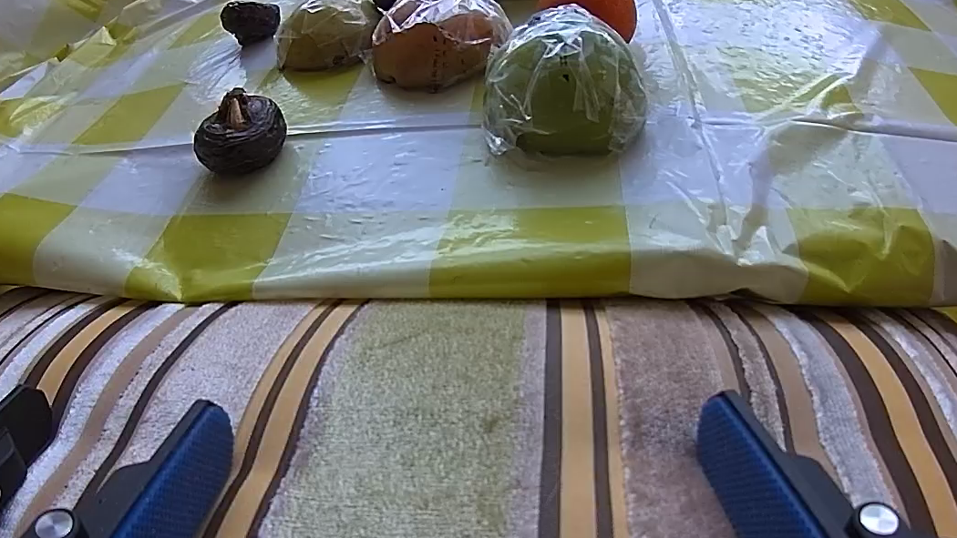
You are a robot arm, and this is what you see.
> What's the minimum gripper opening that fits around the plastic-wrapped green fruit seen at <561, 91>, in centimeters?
5.7cm
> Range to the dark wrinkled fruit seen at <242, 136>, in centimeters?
20.4cm
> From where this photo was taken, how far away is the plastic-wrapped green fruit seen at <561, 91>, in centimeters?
18.1cm
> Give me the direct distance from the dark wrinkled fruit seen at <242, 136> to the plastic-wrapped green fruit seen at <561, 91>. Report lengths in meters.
0.121m
